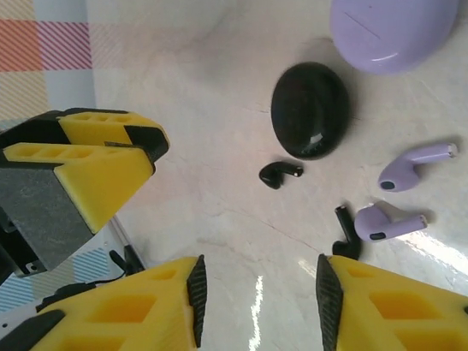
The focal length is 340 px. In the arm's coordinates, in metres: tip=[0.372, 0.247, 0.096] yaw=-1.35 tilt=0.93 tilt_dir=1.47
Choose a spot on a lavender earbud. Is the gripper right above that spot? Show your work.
Lavender earbud: pixel (399, 177)
Going straight down, the gripper lands at: (417, 201)
Offset right in the image ≈ -0.002 m
Offset up in the image ≈ 0.013 m
Image right, in the arm's axes = (cos(yaw), sin(yaw)) = (cos(-1.35), sin(-1.35)) = (0.219, -0.976)
Image up, in the arm's axes = (-sin(yaw), cos(yaw)) = (0.976, 0.219)
Move = offset right · image right + offset up · image up = -0.002 · (0.219, -0.976) + 0.013 · (0.976, 0.219) = (0.012, 0.005) m
Goal = tip + move = (0.372, 0.247) + (0.012, 0.005) = (0.384, 0.252) m
Length of the move = √(0.012² + 0.005²) = 0.013 m
Lined up (within 0.02 m)? 0.013 < 0.02, so yes
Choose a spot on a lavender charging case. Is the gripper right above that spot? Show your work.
Lavender charging case: pixel (394, 3)
Going straight down, the gripper lands at: (417, 201)
Offset right in the image ≈ -0.003 m
Offset up in the image ≈ 0.078 m
Image right, in the arm's axes = (cos(yaw), sin(yaw)) = (cos(-1.35), sin(-1.35)) = (0.219, -0.976)
Image up, in the arm's axes = (-sin(yaw), cos(yaw)) = (0.976, 0.219)
Move = offset right · image right + offset up · image up = -0.003 · (0.219, -0.976) + 0.078 · (0.976, 0.219) = (0.075, 0.020) m
Goal = tip + move = (0.372, 0.247) + (0.075, 0.020) = (0.447, 0.267) m
Length of the move = √(0.075² + 0.020²) = 0.078 m
Lined up (within 0.02 m)? 0.078 ≥ 0.02, so no
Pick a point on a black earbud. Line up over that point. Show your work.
Black earbud: pixel (271, 173)
Going straight down, the gripper lands at: (417, 201)
Offset right in the image ≈ -0.090 m
Offset up in the image ≈ -0.007 m, ignoring height (the point only appears above the landing spot because of the viewpoint)
Image right, in the arm's axes = (cos(yaw), sin(yaw)) = (cos(-1.35), sin(-1.35)) = (0.219, -0.976)
Image up, in the arm's axes = (-sin(yaw), cos(yaw)) = (0.976, 0.219)
Move = offset right · image right + offset up · image up = -0.090 · (0.219, -0.976) + (-0.007) · (0.976, 0.219) = (-0.027, 0.086) m
Goal = tip + move = (0.372, 0.247) + (-0.027, 0.086) = (0.345, 0.333) m
Length of the move = √((-0.027)² + 0.086²) = 0.090 m
Lined up already (within 0.02 m)? 0.090 ≥ 0.02, so no
